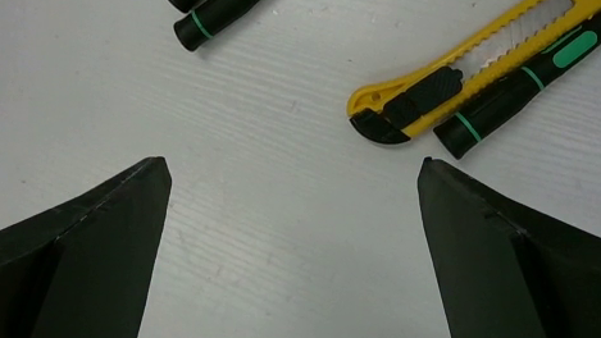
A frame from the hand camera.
[request] When the gripper slides sideways to push the yellow utility knife at column 487, row 56, which side of the gripper trails, left or right, from the camera's view?
[reply] left
[request] Which side of the yellow utility knife at column 487, row 56 do I nudge, left or right, so it ends up farther from the middle of the image?
[reply] left
